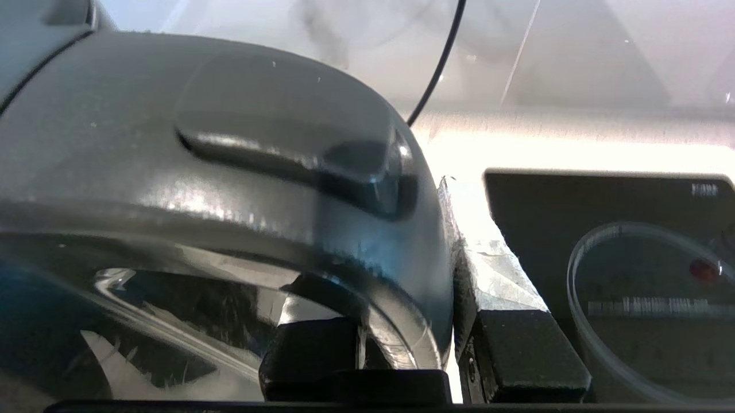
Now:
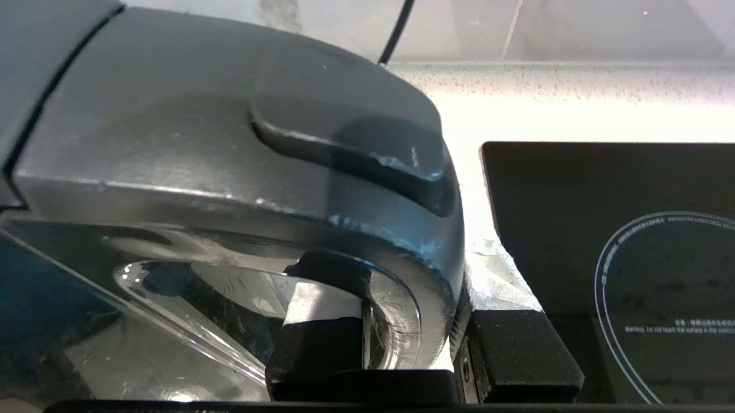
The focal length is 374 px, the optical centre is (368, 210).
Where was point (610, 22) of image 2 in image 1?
[580, 82]
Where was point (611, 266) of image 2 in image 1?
[582, 264]
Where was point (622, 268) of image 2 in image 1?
[590, 265]
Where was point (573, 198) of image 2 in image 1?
[555, 213]
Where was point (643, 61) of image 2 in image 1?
[607, 109]
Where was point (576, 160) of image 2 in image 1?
[557, 184]
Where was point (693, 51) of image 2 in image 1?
[643, 104]
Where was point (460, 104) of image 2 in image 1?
[466, 139]
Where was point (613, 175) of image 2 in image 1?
[585, 196]
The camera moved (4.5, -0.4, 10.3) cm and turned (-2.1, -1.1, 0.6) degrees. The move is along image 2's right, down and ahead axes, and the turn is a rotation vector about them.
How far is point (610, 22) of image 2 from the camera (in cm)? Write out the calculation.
Match in image 1: (580, 82)
Lens distortion: small
With the camera's turn undone = (580, 82) rotated by (2.1, 1.1, -0.6) degrees = (591, 63)
Shift in y = 63 - 22 = 41 px
Pixels from centre = 63 - 210 = -147 px
Depth = (focal length * move down - pixels from centre * move ahead) / shift = (374 * (-0.4) - (-147) * 10.3) / 41 = (-149.6 - (-1514.1)) / 41 = 1364.5 / 41 = 33.3 cm
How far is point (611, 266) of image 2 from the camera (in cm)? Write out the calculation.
Match in image 1: (582, 264)
Lens distortion: small
With the camera's turn undone = (582, 264) rotated by (2.1, 1.1, -0.6) degrees = (591, 248)
Shift in x = 591 - 611 = -20 px
Pixels from centre = 591 - 368 = 223 px
Depth = (focal length * move right - pixels from centre * move ahead) / shift = (374 * 4.5 - 223 * 10.3) / (-20) = (1683 - 2296.9) / (-20) = -613.9 / (-20) = 30.7 cm
